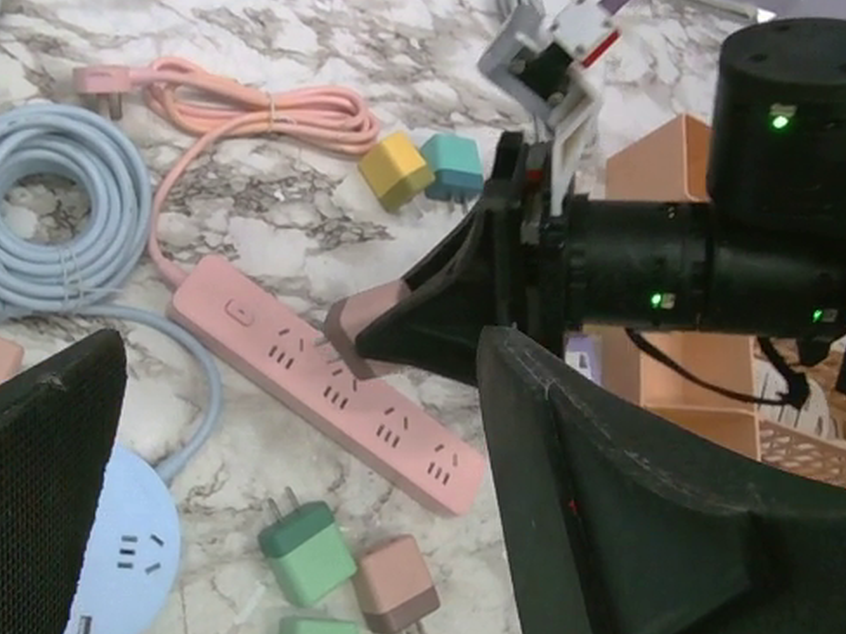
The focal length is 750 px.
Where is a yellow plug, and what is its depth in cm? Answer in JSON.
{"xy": [394, 167], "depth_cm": 53.1}
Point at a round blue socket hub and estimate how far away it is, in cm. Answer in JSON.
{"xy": [134, 548], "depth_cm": 38.3}
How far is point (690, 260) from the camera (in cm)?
29.9
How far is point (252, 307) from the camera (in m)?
0.46
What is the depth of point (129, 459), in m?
0.40
